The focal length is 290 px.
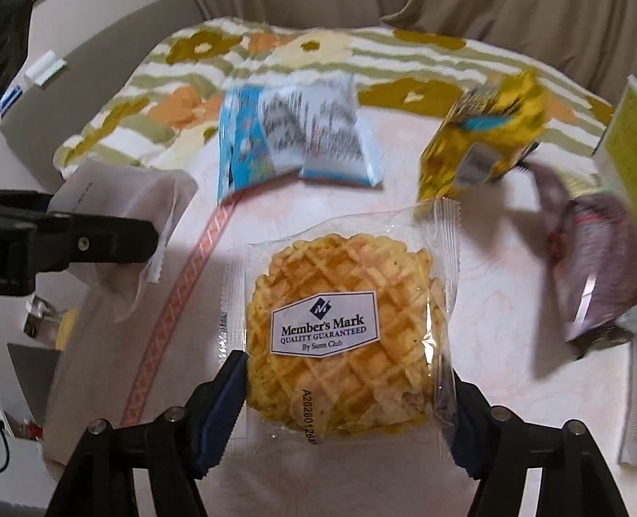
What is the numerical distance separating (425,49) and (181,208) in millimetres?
1002

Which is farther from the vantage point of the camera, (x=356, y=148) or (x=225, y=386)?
(x=356, y=148)

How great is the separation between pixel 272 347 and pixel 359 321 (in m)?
0.034

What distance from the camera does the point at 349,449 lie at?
121mm

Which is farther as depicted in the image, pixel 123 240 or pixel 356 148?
pixel 356 148

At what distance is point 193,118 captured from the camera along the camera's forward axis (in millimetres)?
642

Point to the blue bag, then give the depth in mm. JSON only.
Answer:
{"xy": [287, 144], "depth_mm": 190}

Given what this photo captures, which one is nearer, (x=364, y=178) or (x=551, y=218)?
(x=551, y=218)

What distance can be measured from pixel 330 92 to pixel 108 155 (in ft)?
2.029

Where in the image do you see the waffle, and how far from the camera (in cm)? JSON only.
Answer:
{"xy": [344, 336], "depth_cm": 9.1}

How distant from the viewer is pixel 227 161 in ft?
0.659

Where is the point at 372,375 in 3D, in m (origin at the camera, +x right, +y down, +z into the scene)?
(0.017, 0.036, 0.083)

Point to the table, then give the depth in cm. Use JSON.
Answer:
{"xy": [499, 289], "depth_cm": 14.9}

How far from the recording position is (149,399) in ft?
0.485

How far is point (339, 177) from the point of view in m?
0.197

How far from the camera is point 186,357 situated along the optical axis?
159 mm

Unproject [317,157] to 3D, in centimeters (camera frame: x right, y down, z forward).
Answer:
(-0.1, -7.0, 18.9)

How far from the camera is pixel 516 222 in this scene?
171 mm

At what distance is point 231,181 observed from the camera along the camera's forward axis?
0.198 metres

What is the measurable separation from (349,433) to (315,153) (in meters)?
0.167
